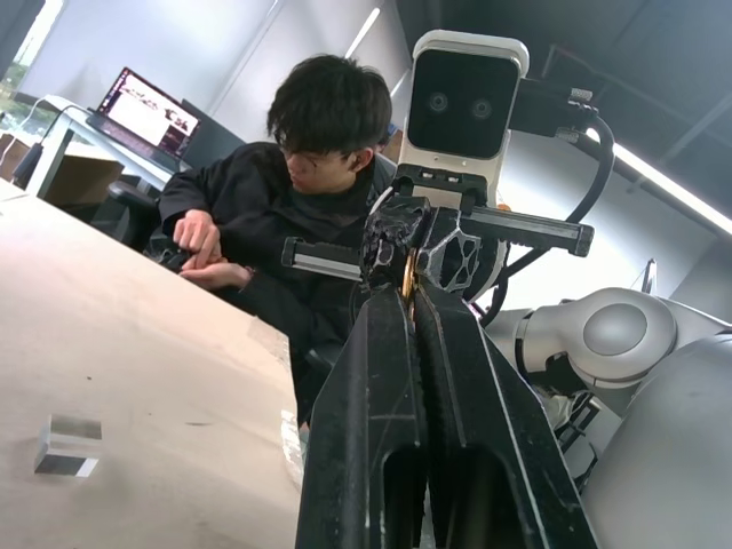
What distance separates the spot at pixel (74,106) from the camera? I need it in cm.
142.4 cm.
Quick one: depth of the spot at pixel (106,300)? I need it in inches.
18.6 in.
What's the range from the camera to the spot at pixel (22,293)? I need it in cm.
39.3 cm.
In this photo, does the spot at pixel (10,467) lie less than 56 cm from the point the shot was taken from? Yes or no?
Yes.
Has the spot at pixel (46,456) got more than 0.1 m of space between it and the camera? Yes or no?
Yes.
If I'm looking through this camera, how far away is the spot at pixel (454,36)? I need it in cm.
16.8 cm.
